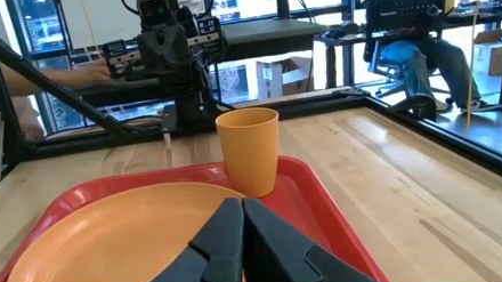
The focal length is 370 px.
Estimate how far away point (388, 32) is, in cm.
224.6
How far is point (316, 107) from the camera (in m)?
0.78
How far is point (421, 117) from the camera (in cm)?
64.6
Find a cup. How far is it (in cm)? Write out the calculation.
Location: (249, 148)
Edge pixels: (223, 152), (278, 152)
Size in pixels = 278 - 223 = 55 px
Real size ≈ 7.3 cm
Distance = focal length × real size / size in pixels = 370 × 7.3 / 55 = 49.1 cm
